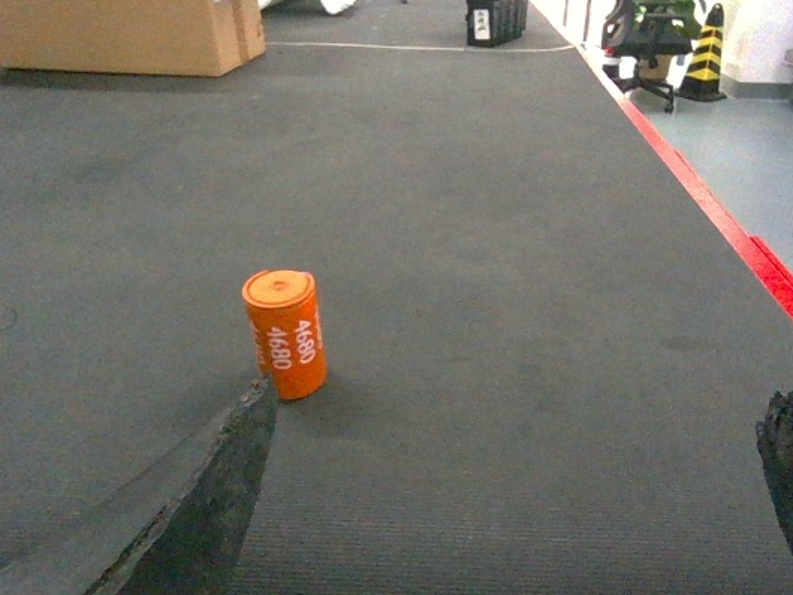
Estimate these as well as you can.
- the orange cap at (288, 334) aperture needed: 41mm
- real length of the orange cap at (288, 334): 88mm
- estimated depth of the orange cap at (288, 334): 376mm
